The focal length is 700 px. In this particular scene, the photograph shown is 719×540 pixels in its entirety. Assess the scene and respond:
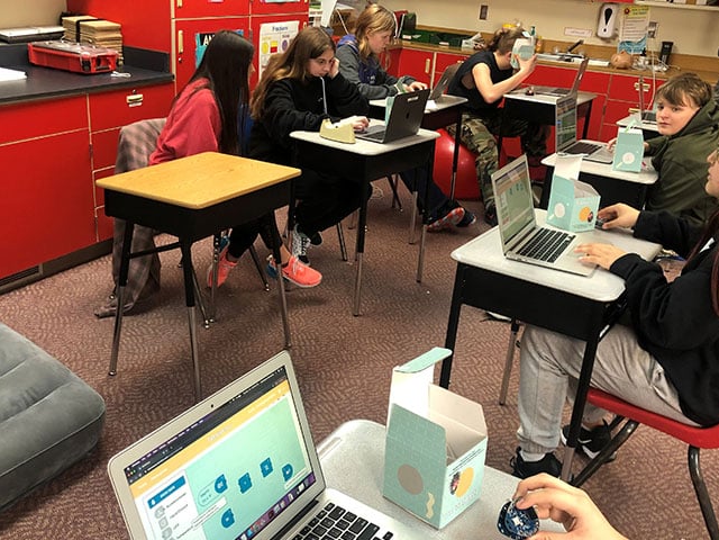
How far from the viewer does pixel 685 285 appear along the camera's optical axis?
1691 millimetres

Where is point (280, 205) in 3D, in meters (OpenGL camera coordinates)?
(-0.29, 0.24, -2.60)

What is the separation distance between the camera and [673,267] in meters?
4.07

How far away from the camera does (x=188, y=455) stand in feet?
3.06

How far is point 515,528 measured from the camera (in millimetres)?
1048

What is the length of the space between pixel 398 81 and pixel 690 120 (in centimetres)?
199

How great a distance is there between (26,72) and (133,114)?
0.55 metres

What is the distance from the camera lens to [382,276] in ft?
12.4

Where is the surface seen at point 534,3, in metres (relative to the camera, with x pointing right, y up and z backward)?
(1.60, 2.43, -6.43)

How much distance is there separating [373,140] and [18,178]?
160cm

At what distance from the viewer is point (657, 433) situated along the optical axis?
2597 millimetres

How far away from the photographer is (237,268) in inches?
146

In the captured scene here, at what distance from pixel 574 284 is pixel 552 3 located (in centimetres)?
526

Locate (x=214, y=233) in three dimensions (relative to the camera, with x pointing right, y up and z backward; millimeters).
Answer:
(-477, 120, -2298)

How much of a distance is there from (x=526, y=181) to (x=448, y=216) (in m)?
2.26

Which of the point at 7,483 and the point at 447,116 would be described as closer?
the point at 7,483

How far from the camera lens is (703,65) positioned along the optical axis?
5.88 m

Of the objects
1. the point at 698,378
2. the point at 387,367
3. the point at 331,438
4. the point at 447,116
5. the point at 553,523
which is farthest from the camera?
the point at 447,116

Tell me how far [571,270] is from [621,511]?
843mm

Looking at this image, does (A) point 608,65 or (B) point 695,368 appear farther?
(A) point 608,65

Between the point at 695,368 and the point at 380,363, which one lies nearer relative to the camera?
the point at 695,368

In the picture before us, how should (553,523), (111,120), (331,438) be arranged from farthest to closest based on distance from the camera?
(111,120)
(331,438)
(553,523)

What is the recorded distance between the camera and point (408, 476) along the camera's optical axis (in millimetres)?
1141
